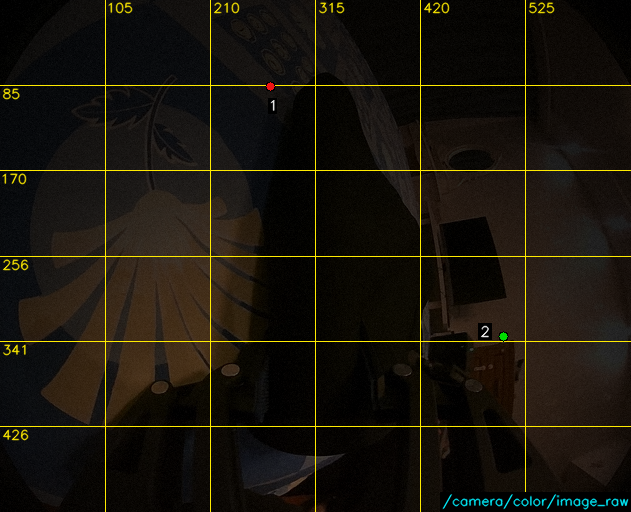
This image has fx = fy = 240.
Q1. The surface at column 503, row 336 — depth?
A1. 1564mm.

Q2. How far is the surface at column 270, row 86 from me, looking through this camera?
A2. 153mm.

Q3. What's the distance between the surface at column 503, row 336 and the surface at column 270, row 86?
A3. 2327mm.

